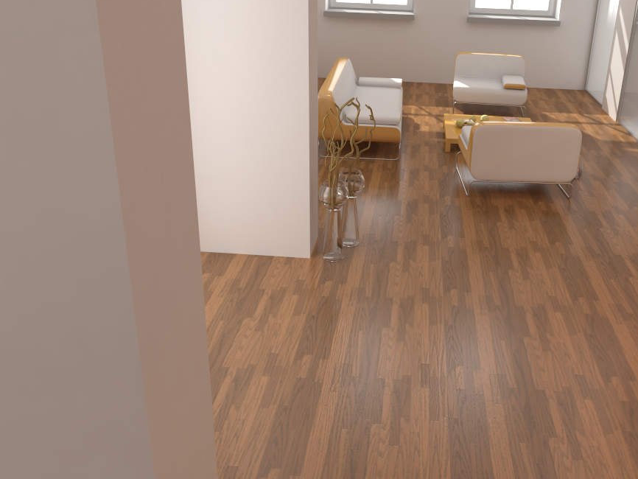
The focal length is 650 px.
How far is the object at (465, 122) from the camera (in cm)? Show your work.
Edge pixels: (456, 126), (474, 121)
Real size ≈ 21.0 cm
Size in pixels = √((474 − 456)² + (126 − 121)²) = 19 px
Depth = focal length × real size ÷ size in pixels = 650 × 21.0 ÷ 19 = 718.4 cm
